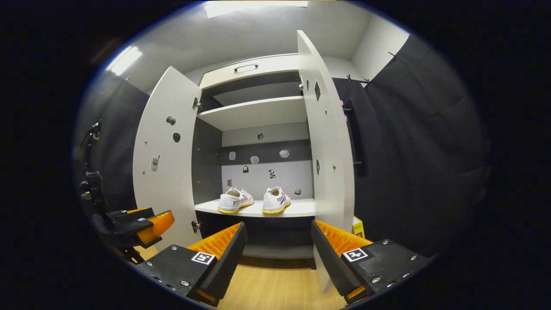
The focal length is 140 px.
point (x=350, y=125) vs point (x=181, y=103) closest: point (x=181, y=103)
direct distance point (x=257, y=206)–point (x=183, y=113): 53.8 cm
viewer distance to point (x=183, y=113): 43.5 cm
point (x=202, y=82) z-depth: 53.9 cm
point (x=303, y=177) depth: 68.3 cm
